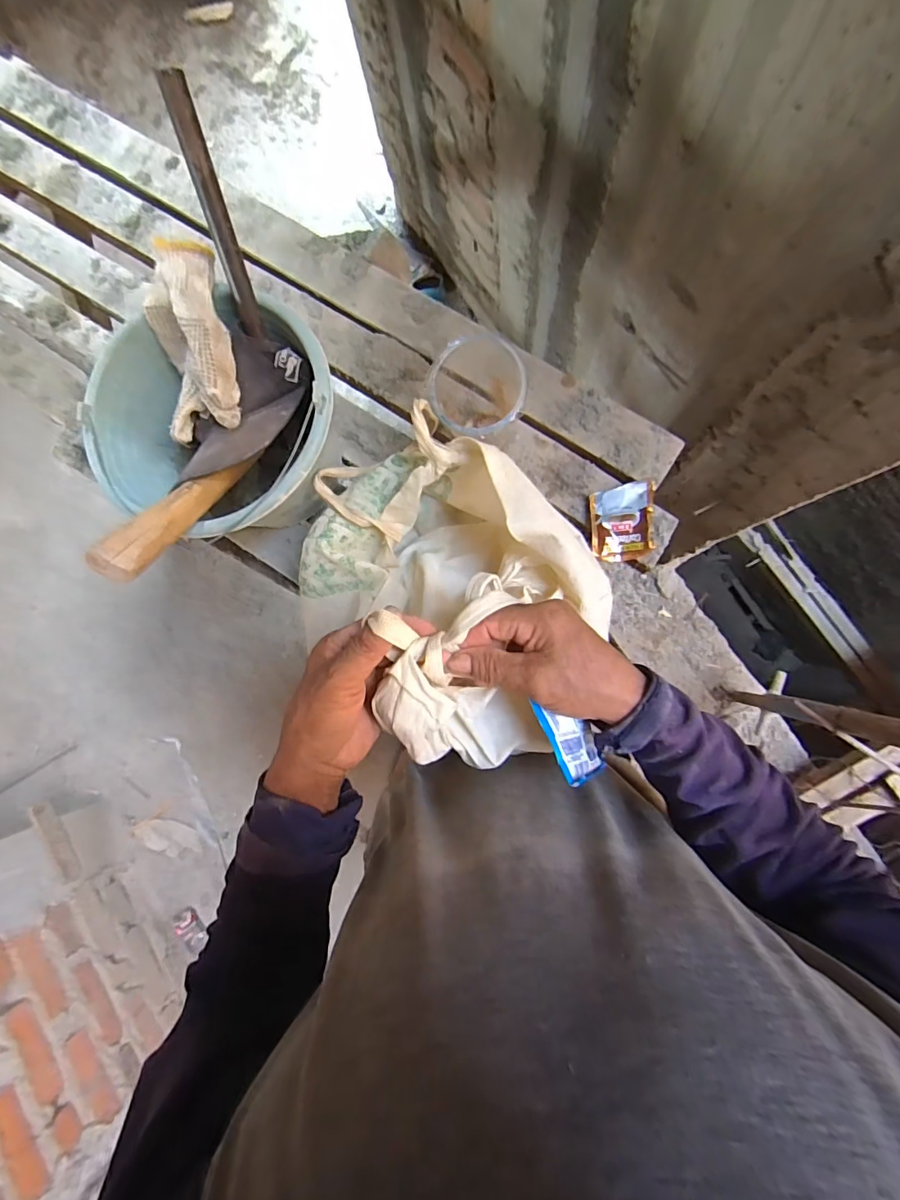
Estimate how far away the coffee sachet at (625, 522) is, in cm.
54.6
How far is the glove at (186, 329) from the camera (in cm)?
46.2
